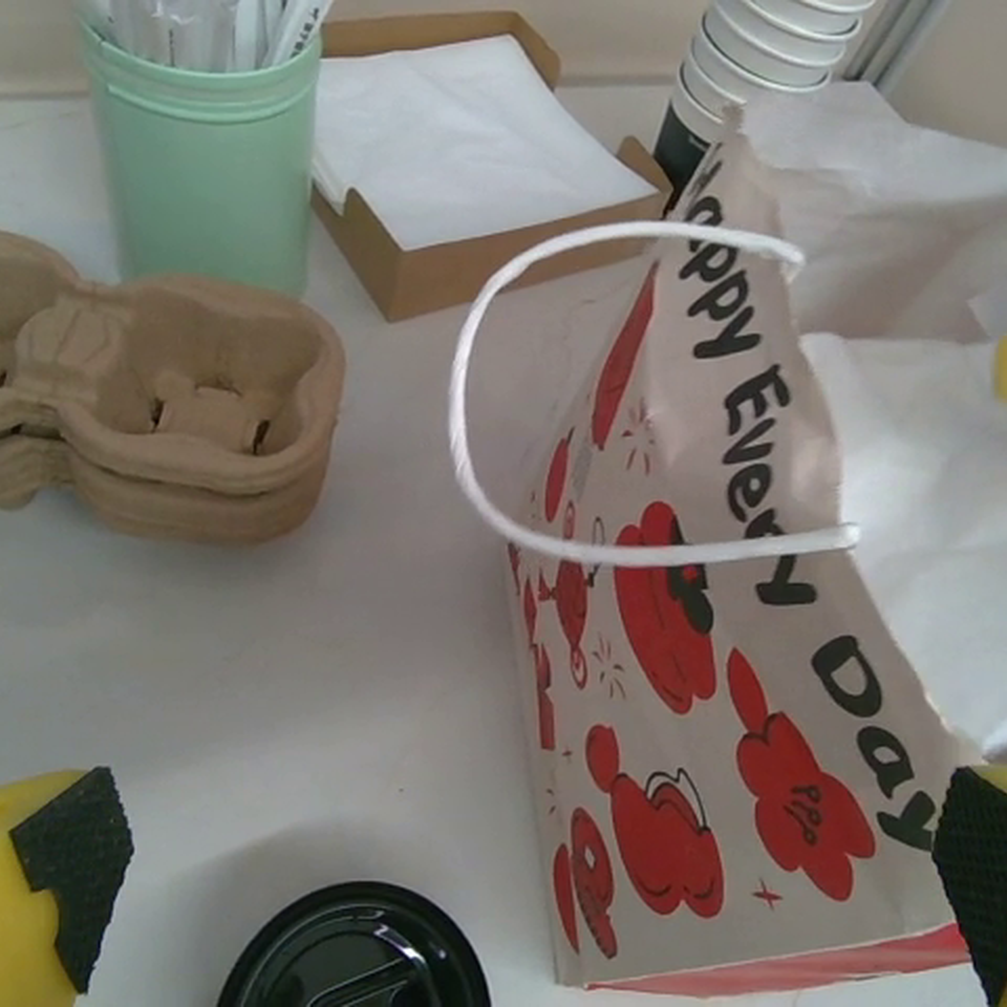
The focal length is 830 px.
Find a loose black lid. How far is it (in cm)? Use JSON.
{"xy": [355, 955], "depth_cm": 27.9}
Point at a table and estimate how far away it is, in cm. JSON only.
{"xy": [263, 672], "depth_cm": 37.1}
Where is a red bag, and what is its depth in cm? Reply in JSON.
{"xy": [722, 695], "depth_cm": 20.0}
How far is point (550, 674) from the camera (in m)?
0.330
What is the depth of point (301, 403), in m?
0.344
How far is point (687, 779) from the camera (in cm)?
22.4
